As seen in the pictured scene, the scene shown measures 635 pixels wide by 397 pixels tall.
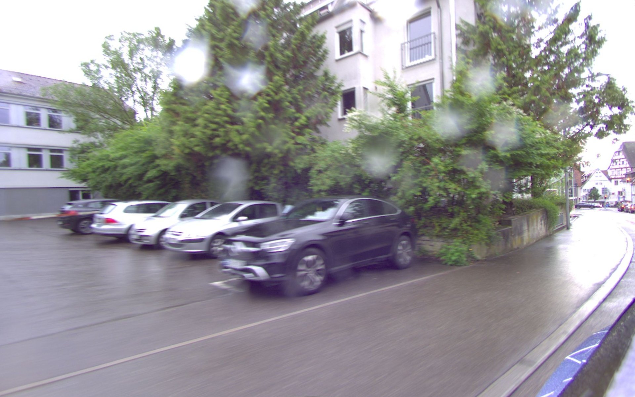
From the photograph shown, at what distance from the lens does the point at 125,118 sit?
26865mm

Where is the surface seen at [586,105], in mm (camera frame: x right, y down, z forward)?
(7729, -2440, 9298)

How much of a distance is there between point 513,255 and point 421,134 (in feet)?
14.0

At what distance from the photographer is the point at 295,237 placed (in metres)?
5.03

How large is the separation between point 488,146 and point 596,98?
421cm

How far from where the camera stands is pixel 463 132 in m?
7.99

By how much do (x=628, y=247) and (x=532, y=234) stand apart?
241cm

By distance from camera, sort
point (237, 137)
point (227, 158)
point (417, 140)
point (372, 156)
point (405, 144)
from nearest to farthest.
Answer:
1. point (417, 140)
2. point (372, 156)
3. point (405, 144)
4. point (237, 137)
5. point (227, 158)

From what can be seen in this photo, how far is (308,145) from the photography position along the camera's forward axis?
10911 mm

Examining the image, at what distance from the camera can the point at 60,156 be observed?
1218 inches

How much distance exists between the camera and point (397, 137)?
27.8 ft

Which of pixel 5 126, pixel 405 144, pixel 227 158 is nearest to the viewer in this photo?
pixel 405 144

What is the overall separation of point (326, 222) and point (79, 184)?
32121 mm

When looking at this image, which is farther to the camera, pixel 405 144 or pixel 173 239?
pixel 405 144

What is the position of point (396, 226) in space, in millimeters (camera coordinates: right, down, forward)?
(1725, 647, 6849)

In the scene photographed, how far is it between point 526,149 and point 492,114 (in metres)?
1.02

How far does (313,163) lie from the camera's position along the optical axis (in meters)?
10.5

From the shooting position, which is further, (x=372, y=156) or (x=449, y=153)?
(x=372, y=156)

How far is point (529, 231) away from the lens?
1075cm

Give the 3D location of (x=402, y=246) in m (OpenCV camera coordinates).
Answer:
(1.91, 1.06, 7.03)

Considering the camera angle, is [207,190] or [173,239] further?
[207,190]

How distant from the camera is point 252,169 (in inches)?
464

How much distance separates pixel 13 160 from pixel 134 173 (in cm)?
1767
